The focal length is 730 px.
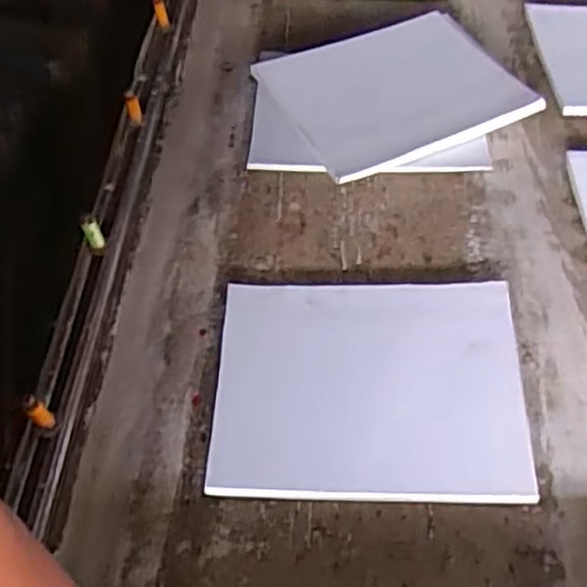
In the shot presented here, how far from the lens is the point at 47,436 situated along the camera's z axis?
0.606m

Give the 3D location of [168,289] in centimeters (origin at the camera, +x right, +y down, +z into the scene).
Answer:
(-11.9, -0.4, 72.7)

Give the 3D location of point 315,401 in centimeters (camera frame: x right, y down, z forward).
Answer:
(2.1, 9.4, 64.0)

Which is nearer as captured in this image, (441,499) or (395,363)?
(441,499)

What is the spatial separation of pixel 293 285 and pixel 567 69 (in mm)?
574

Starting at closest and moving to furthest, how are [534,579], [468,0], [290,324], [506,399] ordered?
[534,579]
[506,399]
[290,324]
[468,0]

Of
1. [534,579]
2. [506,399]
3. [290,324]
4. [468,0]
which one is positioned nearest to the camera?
[534,579]

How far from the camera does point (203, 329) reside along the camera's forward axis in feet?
2.284

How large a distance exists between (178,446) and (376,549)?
18.5 centimetres

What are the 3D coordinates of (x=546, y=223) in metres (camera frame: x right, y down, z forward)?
(0.269, -0.074, 0.745)

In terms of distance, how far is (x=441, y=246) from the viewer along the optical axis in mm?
737

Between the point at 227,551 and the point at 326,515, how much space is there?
8.0cm

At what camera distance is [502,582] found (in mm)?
546

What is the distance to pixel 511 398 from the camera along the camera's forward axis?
24.32 inches

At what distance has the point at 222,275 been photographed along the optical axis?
0.730 meters

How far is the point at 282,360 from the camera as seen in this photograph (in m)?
0.664

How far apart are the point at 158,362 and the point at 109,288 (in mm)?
89

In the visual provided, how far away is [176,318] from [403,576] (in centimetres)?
31.2

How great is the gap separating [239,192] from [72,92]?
883mm

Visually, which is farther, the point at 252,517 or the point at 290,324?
the point at 290,324

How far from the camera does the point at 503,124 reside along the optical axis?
0.807m

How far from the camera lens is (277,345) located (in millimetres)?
672

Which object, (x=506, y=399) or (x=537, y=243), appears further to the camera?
(x=537, y=243)
